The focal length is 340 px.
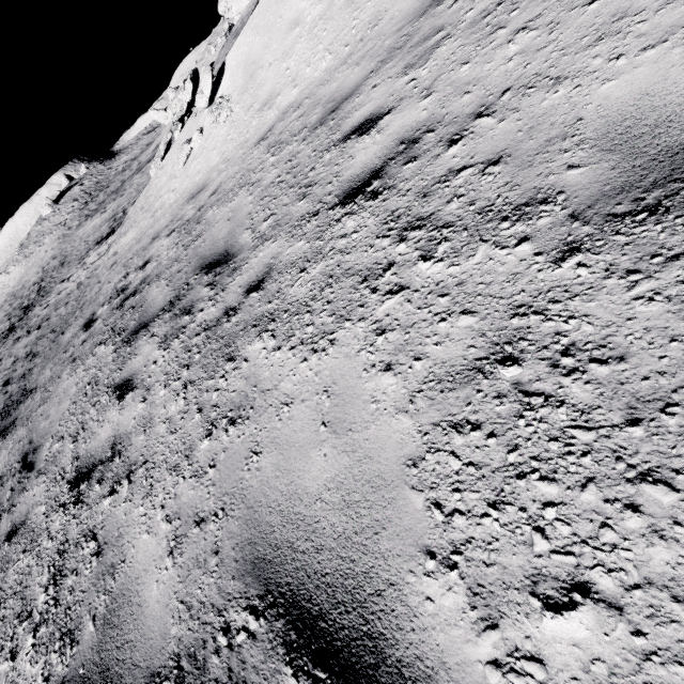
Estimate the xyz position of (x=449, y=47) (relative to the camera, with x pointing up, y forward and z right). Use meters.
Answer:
(2.82, 3.27, 1.03)

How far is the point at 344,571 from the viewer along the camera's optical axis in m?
1.53

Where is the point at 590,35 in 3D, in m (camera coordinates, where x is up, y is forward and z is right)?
(1.94, 2.17, 1.58)

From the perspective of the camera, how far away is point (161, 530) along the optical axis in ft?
8.00

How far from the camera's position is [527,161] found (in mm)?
2004

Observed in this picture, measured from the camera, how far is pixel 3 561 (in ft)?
12.3

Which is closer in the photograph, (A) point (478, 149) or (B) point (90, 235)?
(A) point (478, 149)

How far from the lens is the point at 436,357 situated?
1757mm

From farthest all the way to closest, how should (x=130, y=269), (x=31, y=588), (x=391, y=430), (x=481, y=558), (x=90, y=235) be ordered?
(x=90, y=235) > (x=130, y=269) > (x=31, y=588) > (x=391, y=430) > (x=481, y=558)

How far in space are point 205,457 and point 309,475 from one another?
1.08m

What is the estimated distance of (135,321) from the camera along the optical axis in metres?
5.38

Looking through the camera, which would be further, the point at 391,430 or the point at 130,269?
the point at 130,269

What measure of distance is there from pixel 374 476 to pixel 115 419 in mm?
3551

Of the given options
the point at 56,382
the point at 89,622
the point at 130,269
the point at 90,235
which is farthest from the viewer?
the point at 90,235

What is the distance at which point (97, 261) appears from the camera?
15.8 m

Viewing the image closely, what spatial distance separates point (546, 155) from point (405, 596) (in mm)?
2323

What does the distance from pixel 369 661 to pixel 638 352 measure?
1.53m

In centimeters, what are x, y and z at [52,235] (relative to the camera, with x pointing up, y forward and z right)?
(1634, 5256, -4443)

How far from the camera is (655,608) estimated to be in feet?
3.11

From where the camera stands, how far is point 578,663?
987 millimetres

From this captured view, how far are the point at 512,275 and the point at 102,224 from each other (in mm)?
33465

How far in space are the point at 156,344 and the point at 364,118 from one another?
3634mm

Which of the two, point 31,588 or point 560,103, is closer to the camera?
point 560,103
